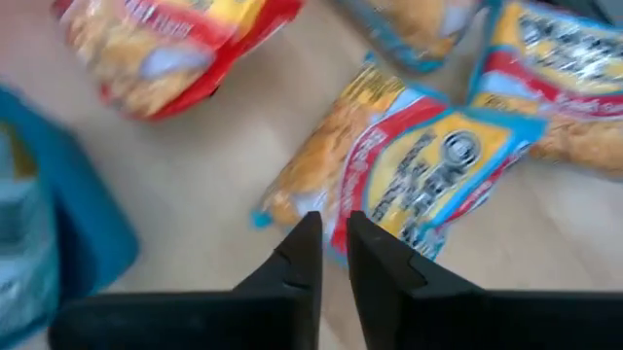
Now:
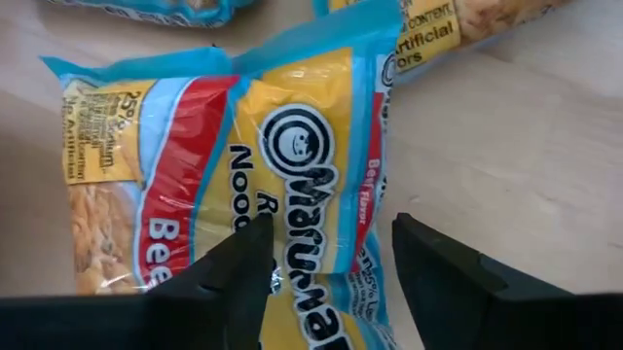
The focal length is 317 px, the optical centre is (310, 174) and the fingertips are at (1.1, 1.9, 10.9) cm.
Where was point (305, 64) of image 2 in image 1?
[485, 123]
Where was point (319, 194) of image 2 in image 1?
[448, 181]
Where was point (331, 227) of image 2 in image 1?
[442, 201]
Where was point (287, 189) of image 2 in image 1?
[438, 166]
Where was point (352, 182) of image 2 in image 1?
[469, 186]
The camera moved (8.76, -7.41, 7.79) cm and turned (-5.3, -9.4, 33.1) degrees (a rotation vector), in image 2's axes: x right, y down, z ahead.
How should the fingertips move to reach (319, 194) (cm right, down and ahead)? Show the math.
In image 1: (448, 181)
Lens distortion: small
Without the rotation = (448, 181) rotated by (5.3, 9.4, -33.1) degrees = (485, 52)
Shift in x = 485 - 319 = 166 px
Pixels from centre = 485 - 310 = 175 px
Depth = (focal length × move right - pixels from centre × move ahead) / shift = (317 × 8.76 - 175 × 7.79) / 166 = (2776.92 - 1363.25) / 166 = 1413.67 / 166 = 8.5 cm
Right of the camera = (x - centre x) × depth / focal length = (319 - 310) × 8.5 / 317 = 0.2 cm
Down from the camera = (y - centre y) × depth / focal length = (194 - 174) × 8.5 / 317 = 0.5 cm
From the fingertips = (right, down, depth) - fingertips = (0.2, 0.5, 8.5) - (1.1, 1.9, 10.9) = (-0.9, -1.4, -2.4) cm
Between the fingers? no
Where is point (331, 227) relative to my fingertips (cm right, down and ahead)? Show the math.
In image 1: (442, 201)
Lens distortion: small
Without the rotation = (442, 201) rotated by (5.3, 9.4, -33.1) degrees = (490, 75)
Shift in x = 490 - 331 = 159 px
Pixels from centre = 490 - 310 = 180 px
Depth = (focal length × move right - pixels from centre × move ahead) / shift = (317 × 8.76 - 180 × 7.79) / 159 = (2776.92 - 1402.2) / 159 = 1374.72 / 159 = 8.6 cm
Right of the camera = (x - centre x) × depth / focal length = (331 - 310) × 8.6 / 317 = 0.6 cm
Down from the camera = (y - centre y) × depth / focal length = (227 - 174) × 8.6 / 317 = 1.4 cm
From the fingertips = (right, down, depth) - fingertips = (0.6, 1.4, 8.6) - (1.1, 1.9, 10.9) = (-0.5, -0.5, -2.3) cm
Between the fingers? maybe
